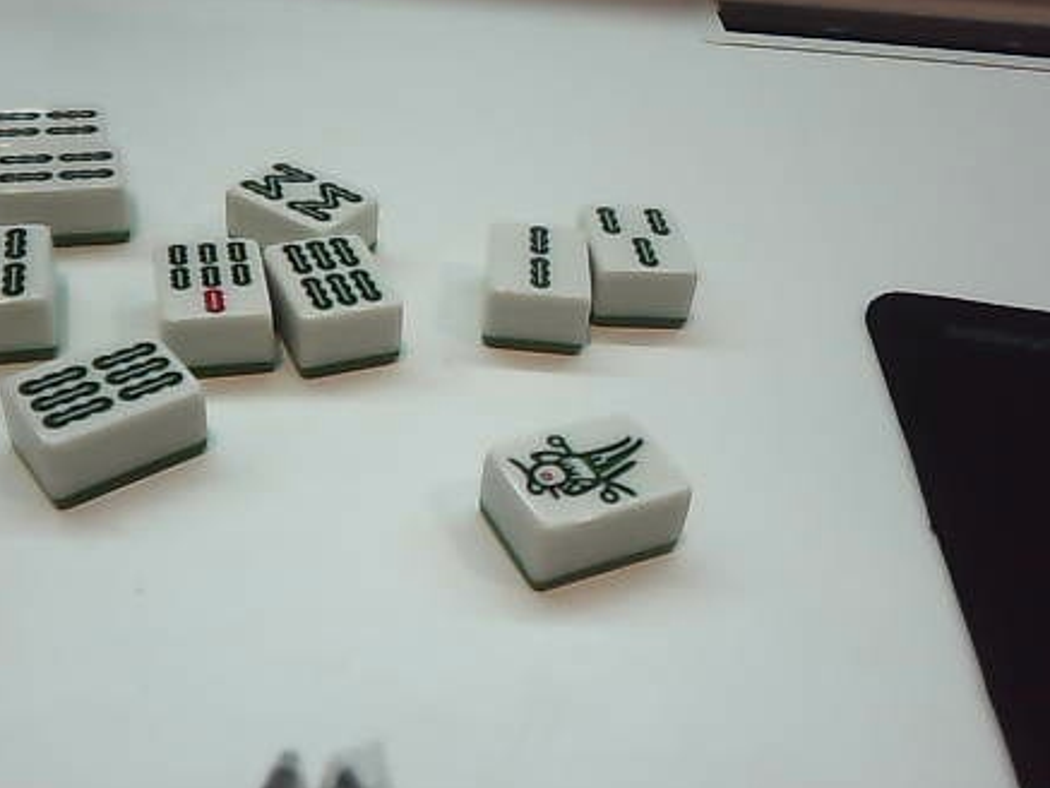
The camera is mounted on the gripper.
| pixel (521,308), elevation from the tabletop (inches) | 0.6 |
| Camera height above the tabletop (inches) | 8.1 |
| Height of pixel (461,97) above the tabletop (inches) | 0.0 |
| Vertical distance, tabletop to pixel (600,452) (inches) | 0.8 |
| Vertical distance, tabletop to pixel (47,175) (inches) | 0.9 |
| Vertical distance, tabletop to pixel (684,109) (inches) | 0.0 |
